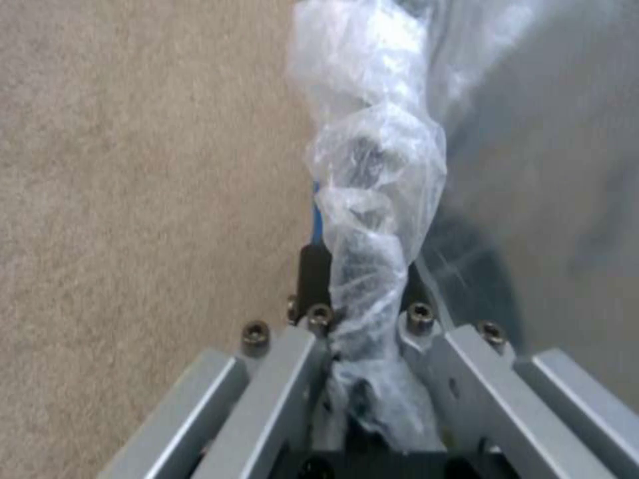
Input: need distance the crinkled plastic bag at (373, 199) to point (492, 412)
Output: 58mm
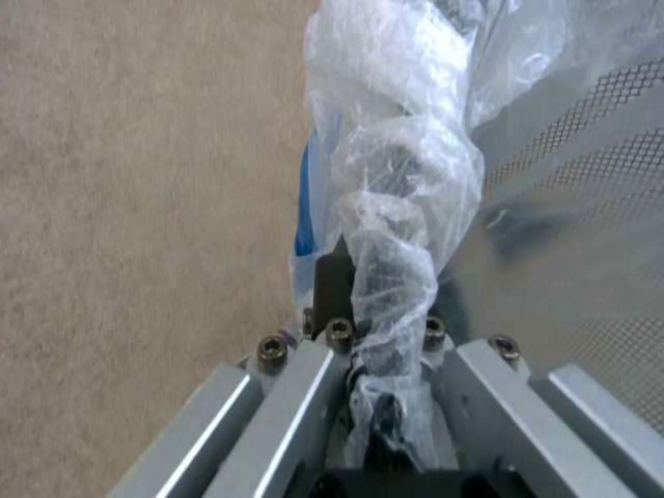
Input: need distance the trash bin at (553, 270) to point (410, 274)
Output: 182mm
